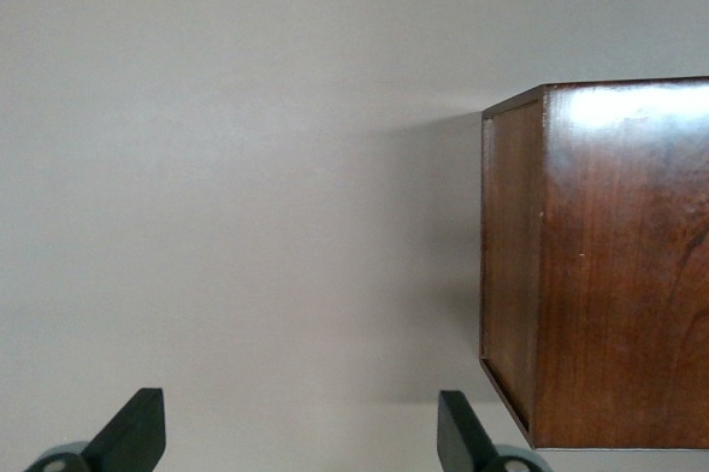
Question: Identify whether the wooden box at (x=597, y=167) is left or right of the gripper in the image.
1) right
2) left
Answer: 1

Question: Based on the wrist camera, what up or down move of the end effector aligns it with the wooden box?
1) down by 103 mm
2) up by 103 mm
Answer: 2

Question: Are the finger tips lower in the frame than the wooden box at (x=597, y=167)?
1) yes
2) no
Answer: 1

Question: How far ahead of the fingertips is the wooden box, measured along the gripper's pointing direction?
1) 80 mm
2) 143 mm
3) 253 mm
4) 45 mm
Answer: 3

